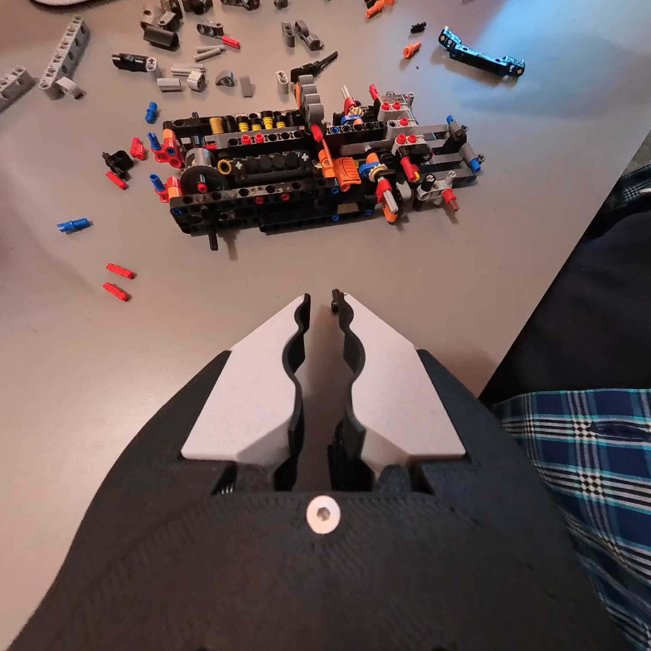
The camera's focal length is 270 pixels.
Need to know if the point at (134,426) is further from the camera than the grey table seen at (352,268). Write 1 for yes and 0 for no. 0
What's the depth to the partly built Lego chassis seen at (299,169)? 6.7 inches
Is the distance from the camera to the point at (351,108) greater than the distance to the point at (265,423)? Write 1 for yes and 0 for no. 1
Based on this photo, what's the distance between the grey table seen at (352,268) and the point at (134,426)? 6.2 inches
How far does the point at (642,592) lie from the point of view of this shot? 4.1 inches
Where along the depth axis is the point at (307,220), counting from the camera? 7.3 inches
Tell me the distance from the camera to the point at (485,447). 2.5 inches
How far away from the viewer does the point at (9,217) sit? 6.9 inches
